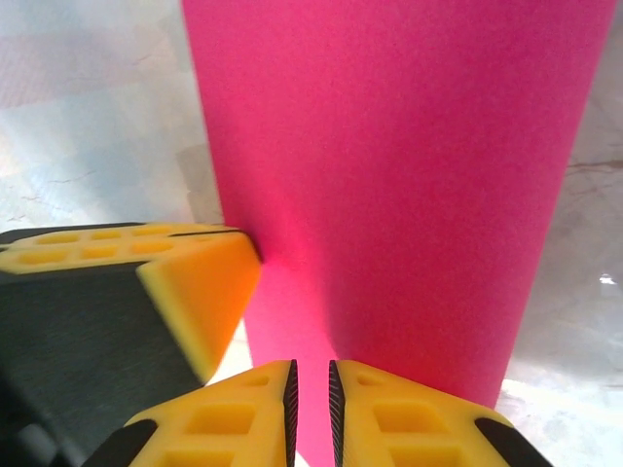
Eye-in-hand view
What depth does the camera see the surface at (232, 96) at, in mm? 97
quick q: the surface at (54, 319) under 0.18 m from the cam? yep
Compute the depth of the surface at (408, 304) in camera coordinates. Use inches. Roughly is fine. 4
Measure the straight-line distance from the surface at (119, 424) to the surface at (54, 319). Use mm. 30
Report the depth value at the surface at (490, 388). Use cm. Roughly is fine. 10
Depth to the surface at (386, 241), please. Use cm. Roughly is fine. 9
